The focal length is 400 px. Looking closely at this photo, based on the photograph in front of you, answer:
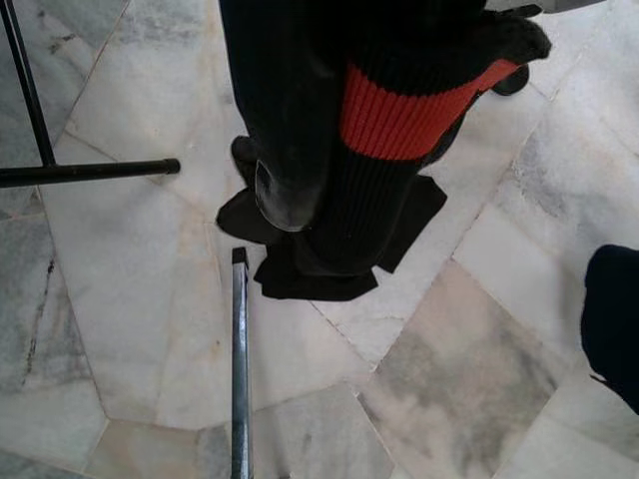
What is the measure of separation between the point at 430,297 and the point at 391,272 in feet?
0.260

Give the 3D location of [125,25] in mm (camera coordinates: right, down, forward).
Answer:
(-288, -324, 583)

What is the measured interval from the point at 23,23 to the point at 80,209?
0.274m

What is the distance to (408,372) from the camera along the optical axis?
675mm

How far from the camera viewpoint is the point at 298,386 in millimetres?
666

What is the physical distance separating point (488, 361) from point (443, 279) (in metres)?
0.169

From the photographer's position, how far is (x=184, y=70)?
1.954ft

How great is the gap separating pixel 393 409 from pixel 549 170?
0.476 meters

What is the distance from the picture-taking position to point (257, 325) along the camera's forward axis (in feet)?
2.136

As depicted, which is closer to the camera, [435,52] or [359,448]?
[435,52]

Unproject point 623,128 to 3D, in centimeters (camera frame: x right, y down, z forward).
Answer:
(49.2, -18.9, 64.0)

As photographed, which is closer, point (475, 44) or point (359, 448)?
point (475, 44)

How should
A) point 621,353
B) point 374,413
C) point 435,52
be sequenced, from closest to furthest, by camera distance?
point 435,52
point 621,353
point 374,413

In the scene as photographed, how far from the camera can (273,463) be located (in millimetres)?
680

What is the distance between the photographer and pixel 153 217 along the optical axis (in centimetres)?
62.2

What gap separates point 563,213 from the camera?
655 mm

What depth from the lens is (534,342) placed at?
0.681 m
